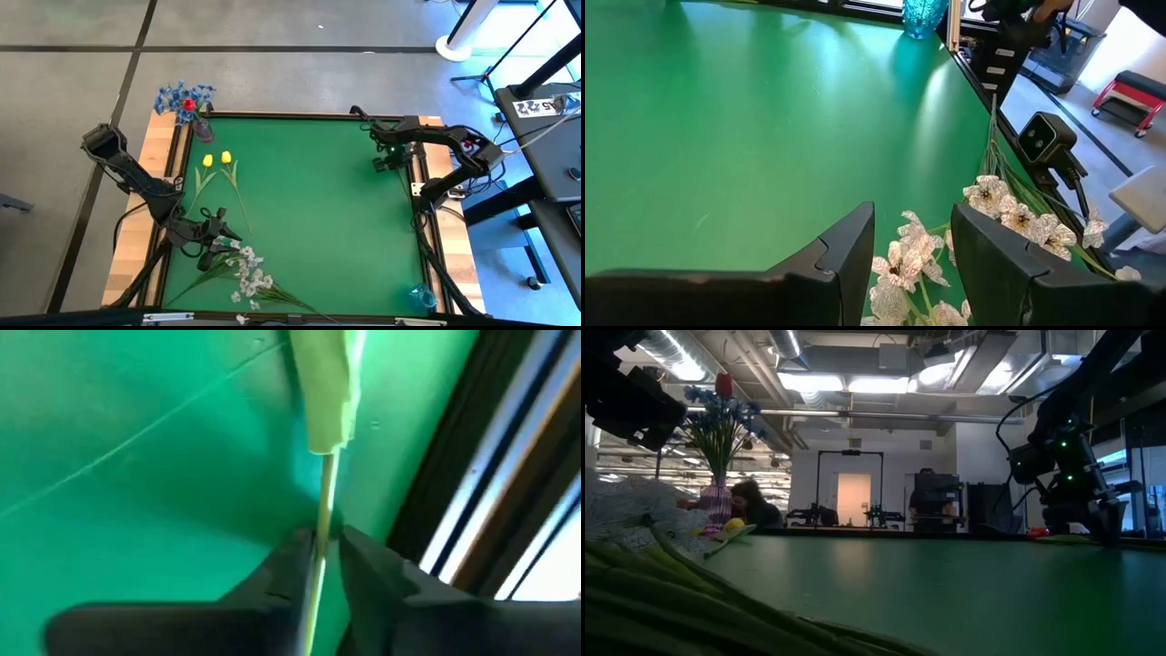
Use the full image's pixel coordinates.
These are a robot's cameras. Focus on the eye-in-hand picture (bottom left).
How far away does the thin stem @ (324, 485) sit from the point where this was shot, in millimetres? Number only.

84

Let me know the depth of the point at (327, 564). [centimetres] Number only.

10.6

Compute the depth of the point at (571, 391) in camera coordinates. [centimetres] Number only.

10.1

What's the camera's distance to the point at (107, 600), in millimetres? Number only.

93

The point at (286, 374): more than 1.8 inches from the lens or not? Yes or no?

yes

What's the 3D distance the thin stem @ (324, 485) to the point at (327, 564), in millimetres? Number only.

36

